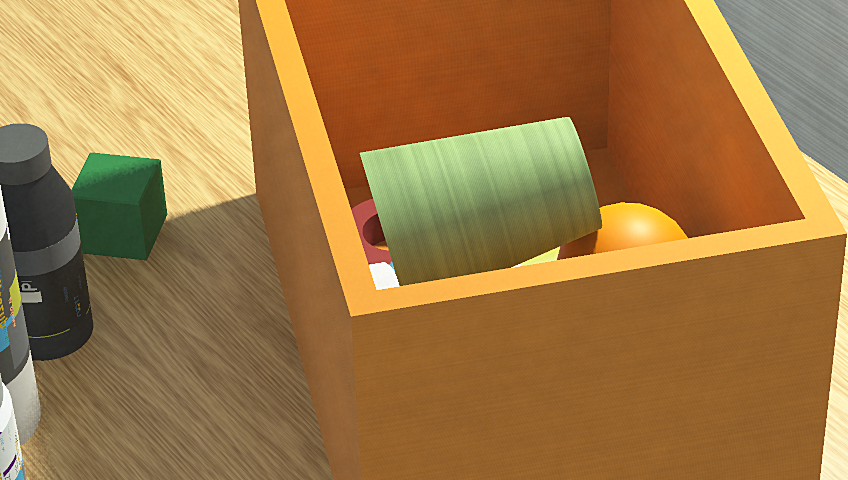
camera depth of the bottle at 44,244 - 110 cm.
camera depth of the cup at 482,199 - 96 cm.
camera depth of point 36,313 - 112 cm.
camera depth of the block at 119,205 - 118 cm.
camera depth of point 63,288 - 112 cm.
